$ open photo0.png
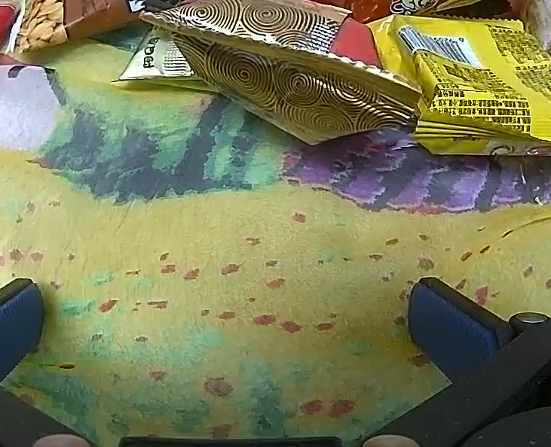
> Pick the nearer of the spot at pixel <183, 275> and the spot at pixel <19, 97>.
the spot at pixel <183, 275>
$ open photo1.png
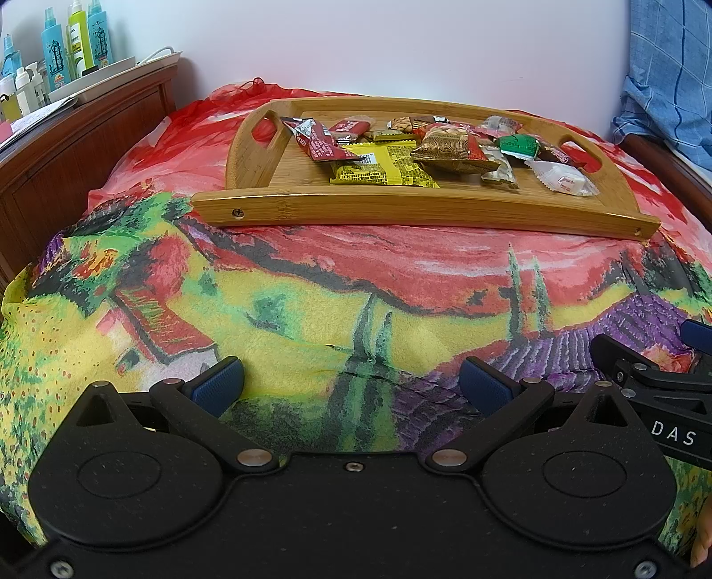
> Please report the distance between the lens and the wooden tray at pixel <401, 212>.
20.8 centimeters
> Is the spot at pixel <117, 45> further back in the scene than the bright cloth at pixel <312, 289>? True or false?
true
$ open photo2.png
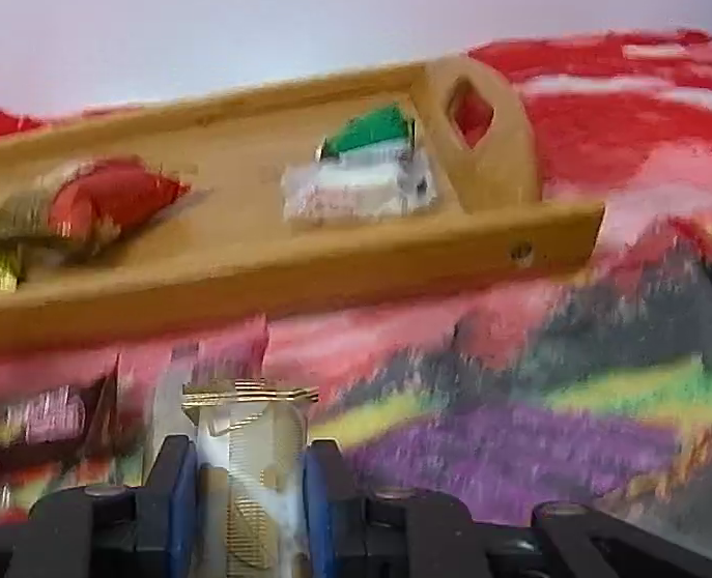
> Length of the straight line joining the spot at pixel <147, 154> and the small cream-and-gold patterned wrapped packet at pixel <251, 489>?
35.6 centimeters
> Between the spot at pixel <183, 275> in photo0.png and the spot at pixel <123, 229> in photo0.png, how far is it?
2.3 centimeters
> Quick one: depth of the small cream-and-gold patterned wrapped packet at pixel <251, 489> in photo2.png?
12.7 centimeters
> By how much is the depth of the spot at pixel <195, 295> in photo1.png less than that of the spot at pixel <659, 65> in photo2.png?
35.5 centimeters
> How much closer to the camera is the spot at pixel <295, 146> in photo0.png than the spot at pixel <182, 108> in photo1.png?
32.4 centimeters
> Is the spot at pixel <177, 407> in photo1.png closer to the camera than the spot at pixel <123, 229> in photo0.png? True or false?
true
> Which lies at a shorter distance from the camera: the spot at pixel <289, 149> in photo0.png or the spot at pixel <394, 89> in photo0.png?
the spot at pixel <394, 89> in photo0.png
